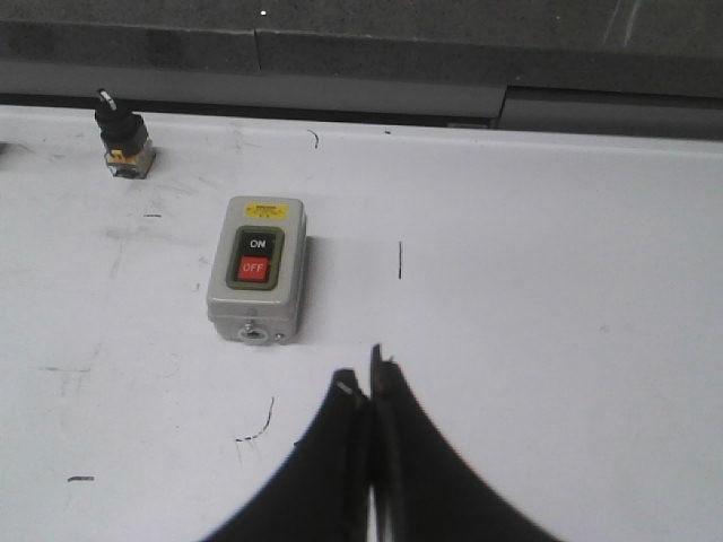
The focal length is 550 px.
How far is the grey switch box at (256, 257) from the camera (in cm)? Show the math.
True span ~ 10.6 cm
Edge pixels: (250, 344), (261, 196)
Span in pixels = sqrt((261 - 250)**2 + (344 - 196)**2) = 148 px
Distance = focal length * true span / span in pixels = 550 * 10.6 / 148 = 39.4 cm
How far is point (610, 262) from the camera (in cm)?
44.2
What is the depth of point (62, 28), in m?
0.467
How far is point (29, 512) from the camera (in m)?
0.321
